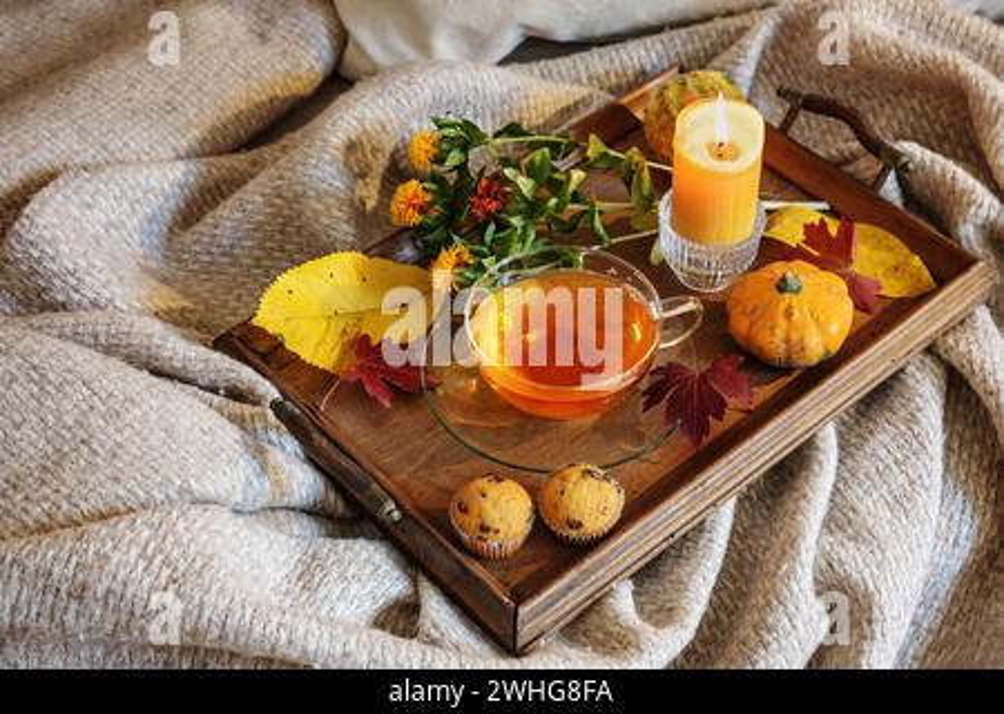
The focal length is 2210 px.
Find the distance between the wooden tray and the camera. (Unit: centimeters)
about 121 cm
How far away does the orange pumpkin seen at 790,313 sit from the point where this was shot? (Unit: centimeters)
about 123 cm
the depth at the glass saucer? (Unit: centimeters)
about 123 cm
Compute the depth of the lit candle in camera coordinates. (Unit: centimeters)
about 125 cm
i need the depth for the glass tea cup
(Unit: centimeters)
about 125 cm
